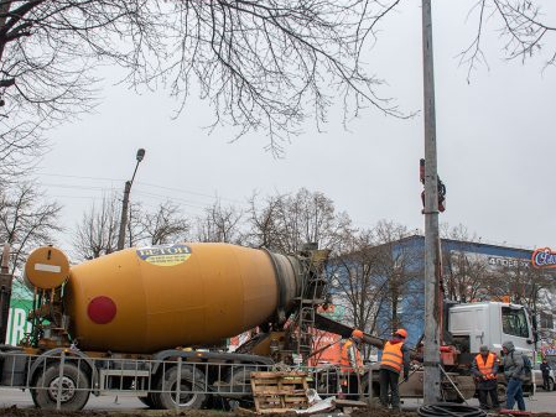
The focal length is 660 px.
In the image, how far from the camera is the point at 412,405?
1859 centimetres

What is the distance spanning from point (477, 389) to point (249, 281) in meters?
6.19

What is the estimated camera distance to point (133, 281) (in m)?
13.1

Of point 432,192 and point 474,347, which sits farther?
point 474,347

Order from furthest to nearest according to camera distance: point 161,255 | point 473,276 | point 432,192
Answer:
1. point 473,276
2. point 161,255
3. point 432,192

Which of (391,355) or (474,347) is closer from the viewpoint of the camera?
(391,355)

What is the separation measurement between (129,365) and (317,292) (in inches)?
187

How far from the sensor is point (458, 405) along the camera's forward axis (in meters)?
10.4

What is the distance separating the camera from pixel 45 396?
1221 cm

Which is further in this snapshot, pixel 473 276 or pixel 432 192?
pixel 473 276

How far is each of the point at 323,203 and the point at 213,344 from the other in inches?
938

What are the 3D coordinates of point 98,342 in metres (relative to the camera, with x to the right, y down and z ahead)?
(-3.61, 2.69, 13.26)

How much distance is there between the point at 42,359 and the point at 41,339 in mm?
919

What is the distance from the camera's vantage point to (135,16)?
6.74 metres

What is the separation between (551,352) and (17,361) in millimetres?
44346

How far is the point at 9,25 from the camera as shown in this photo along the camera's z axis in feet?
20.8

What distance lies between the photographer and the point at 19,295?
20195 millimetres

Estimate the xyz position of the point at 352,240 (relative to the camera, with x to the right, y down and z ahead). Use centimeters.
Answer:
(417, 182, 3741)

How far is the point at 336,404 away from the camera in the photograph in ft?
38.7

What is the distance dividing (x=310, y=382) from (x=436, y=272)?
4.40 m

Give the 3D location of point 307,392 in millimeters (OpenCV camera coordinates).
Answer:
(589, 3670, 13206)

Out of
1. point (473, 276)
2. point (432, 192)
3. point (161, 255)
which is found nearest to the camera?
point (432, 192)

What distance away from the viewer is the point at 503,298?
19146mm
